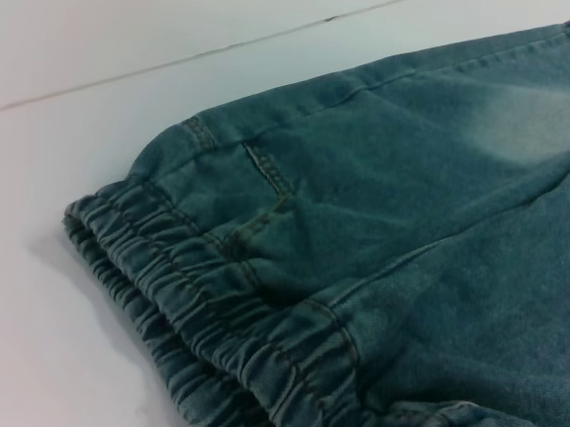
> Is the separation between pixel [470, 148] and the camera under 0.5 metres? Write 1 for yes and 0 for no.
1
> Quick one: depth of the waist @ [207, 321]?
24.3 centimetres from the camera.
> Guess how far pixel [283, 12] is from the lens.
Pixel [283, 12] sits about 53.8 centimetres away.
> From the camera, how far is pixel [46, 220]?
Approximately 29.9 centimetres.
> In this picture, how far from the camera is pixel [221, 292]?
It's roughly 25.5 centimetres from the lens.
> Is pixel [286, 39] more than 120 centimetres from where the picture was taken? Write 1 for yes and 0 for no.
0
